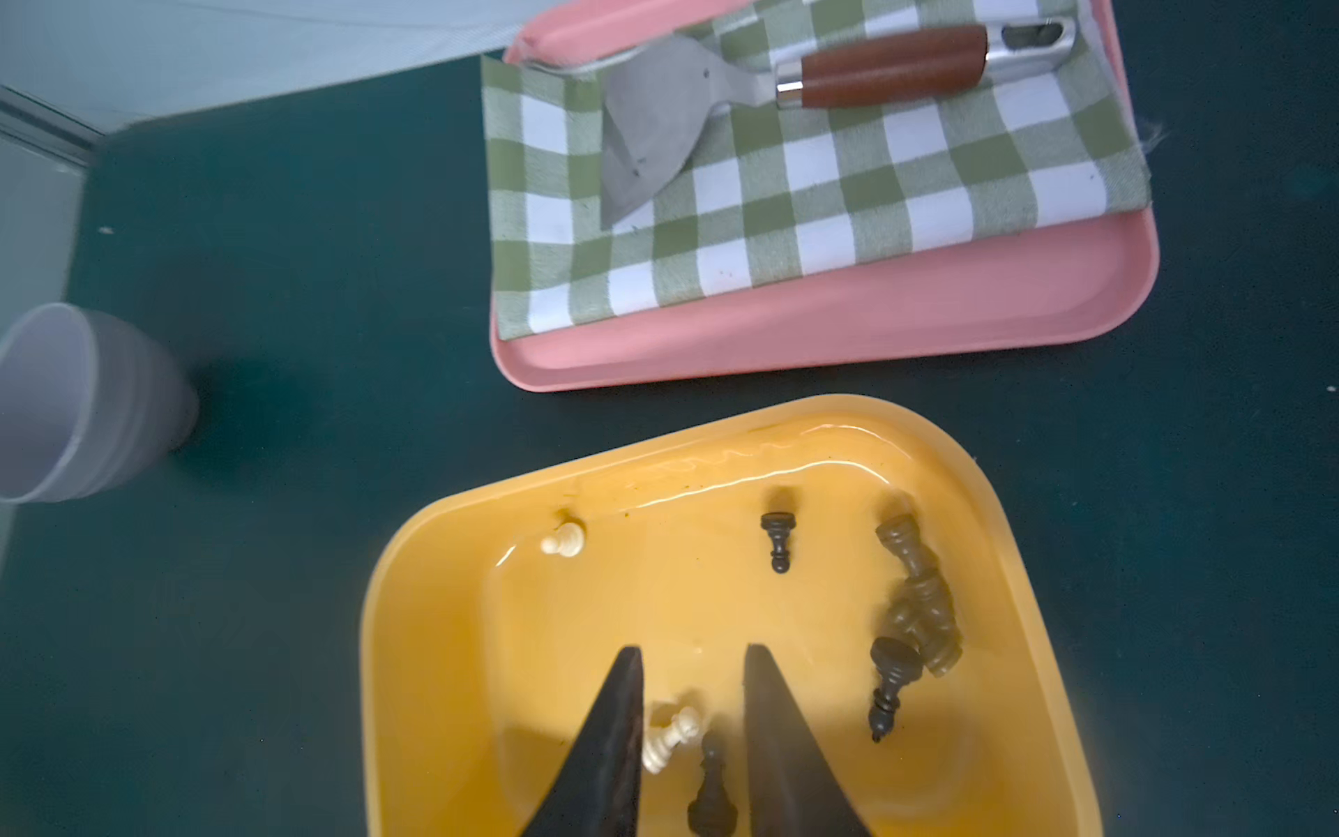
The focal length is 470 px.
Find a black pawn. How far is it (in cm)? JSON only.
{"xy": [895, 658], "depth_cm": 18.8}
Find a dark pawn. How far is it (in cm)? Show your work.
Pixel: (778, 521)
Edges: (778, 512), (778, 572)
Apparent span = 572 - 512 = 60 px
Actual span ≈ 2.6 cm
Depth = focal length * actual span / apparent span = 470 * 2.6 / 60 = 20.4 cm
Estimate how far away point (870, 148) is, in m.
0.226
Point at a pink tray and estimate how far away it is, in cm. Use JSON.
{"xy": [1048, 286], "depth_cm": 20.0}
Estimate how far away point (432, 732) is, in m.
0.208
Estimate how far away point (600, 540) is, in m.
0.244
